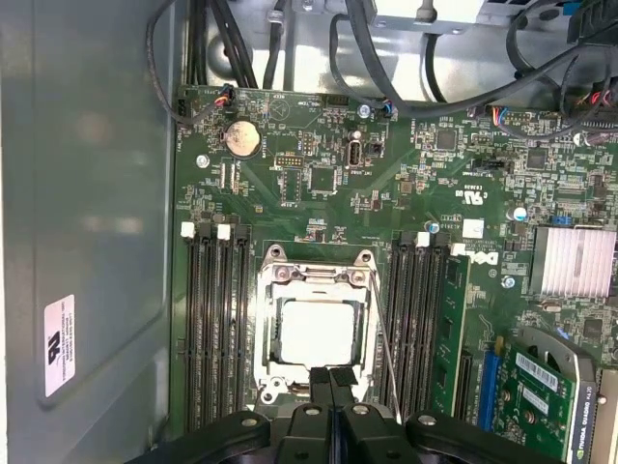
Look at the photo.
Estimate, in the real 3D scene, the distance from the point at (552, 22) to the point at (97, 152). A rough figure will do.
28 cm
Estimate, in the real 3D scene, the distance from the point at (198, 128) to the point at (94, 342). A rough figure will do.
14 cm
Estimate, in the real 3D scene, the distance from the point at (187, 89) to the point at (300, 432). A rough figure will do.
20 cm
